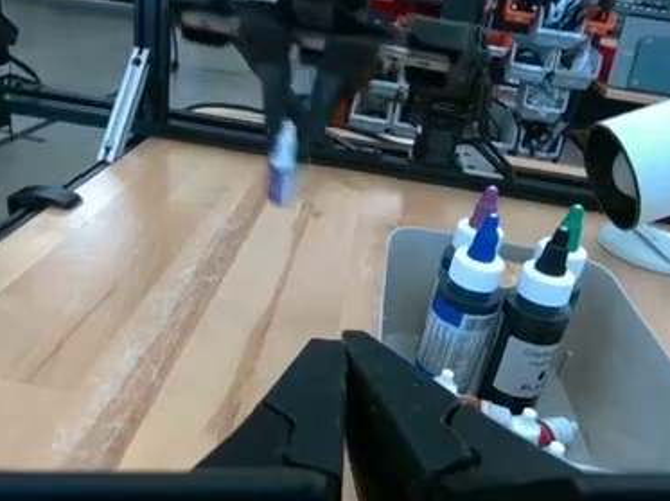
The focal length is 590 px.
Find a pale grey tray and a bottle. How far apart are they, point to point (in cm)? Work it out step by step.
Pale grey tray: pixel (618, 390), depth: about 31.7 cm
Bottle: pixel (536, 309), depth: about 30.9 cm
Difference in the image plane: about 6.7 cm
Depth difference = 31.7 - 30.9 = 0.8 cm
Total distance = sqrt(difference in the image plane^2 + depth difference^2) = sqrt(6.7^2 + 0.8^2) = 6.7 cm
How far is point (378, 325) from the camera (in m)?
0.322
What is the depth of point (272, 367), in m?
0.368
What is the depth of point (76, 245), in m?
0.477
